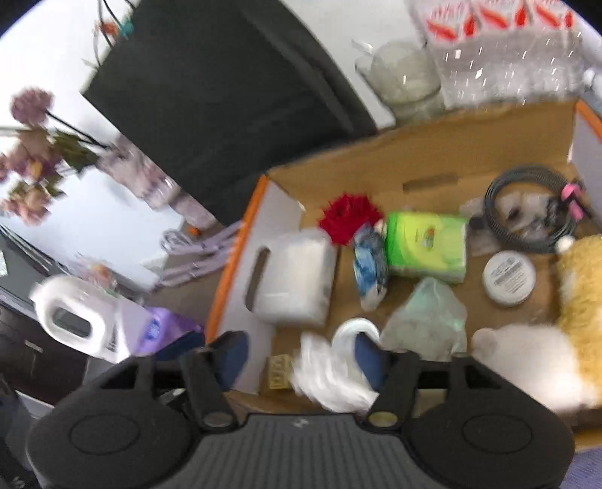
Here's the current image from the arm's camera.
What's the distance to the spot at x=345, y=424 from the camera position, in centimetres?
5.4 centimetres

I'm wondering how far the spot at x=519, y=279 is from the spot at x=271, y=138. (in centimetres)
25.7 centimetres

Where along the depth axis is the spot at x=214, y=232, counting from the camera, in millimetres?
456 millimetres

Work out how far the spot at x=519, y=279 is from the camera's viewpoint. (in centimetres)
14.5 centimetres

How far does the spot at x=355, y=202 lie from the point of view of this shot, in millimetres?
241 millimetres

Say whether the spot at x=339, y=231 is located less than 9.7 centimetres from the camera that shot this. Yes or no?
no

